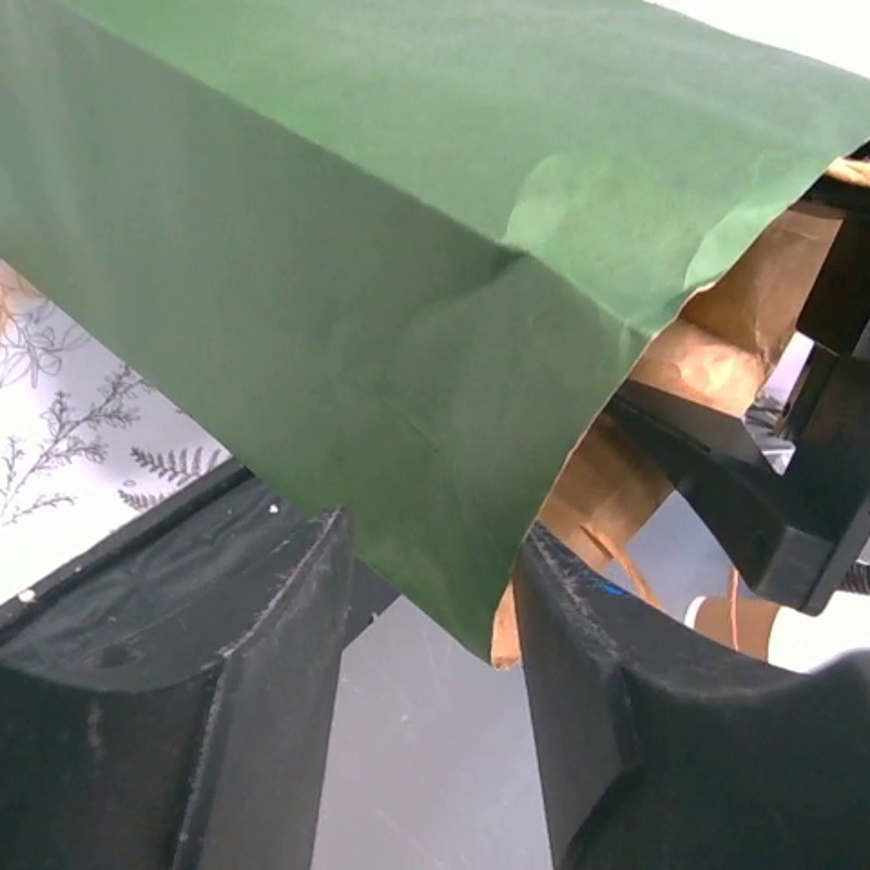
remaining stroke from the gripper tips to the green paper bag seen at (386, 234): 3cm
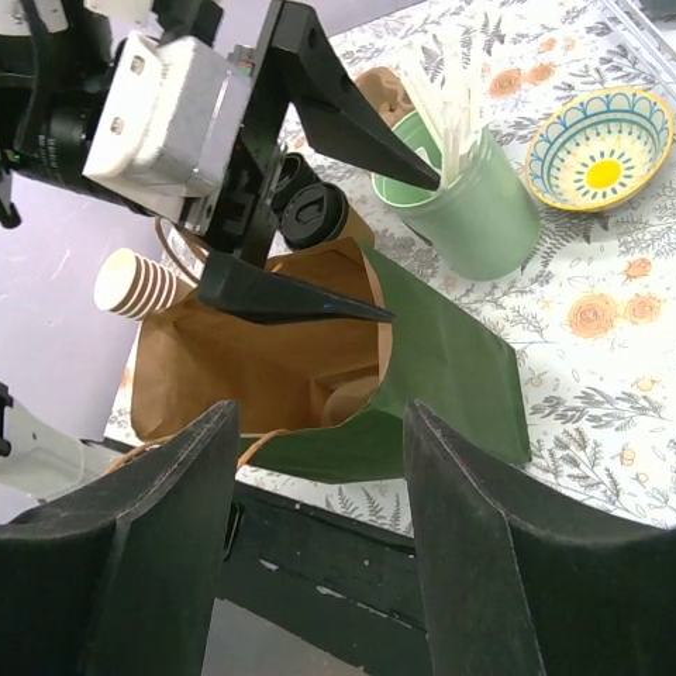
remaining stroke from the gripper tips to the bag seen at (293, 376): 26cm
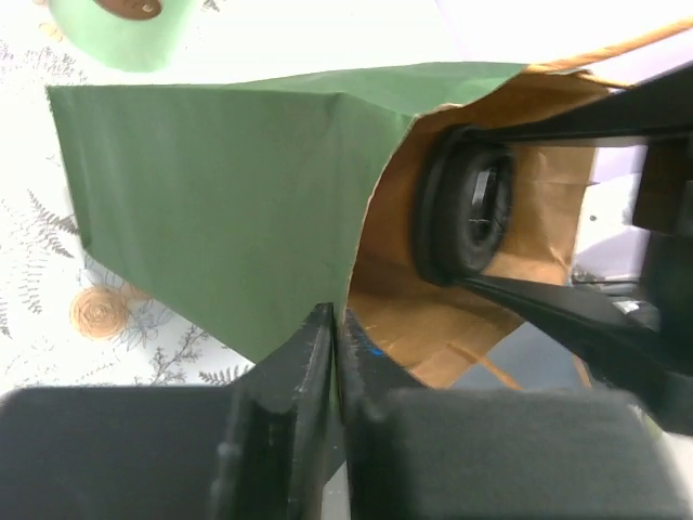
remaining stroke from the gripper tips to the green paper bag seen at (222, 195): 5cm
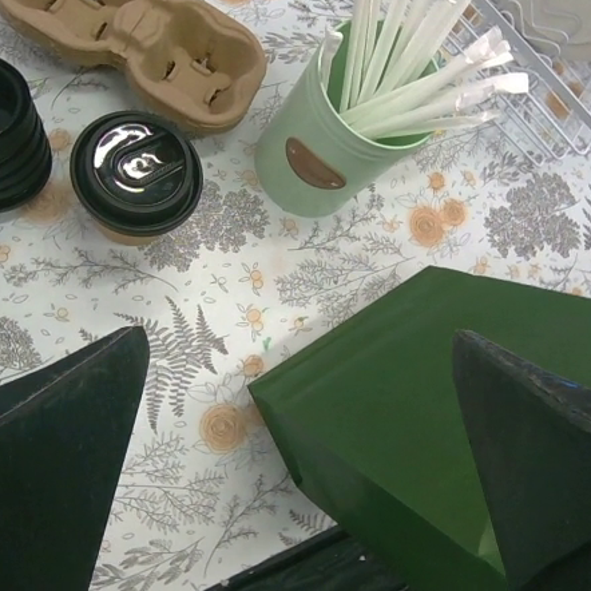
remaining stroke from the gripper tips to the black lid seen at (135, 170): 20cm
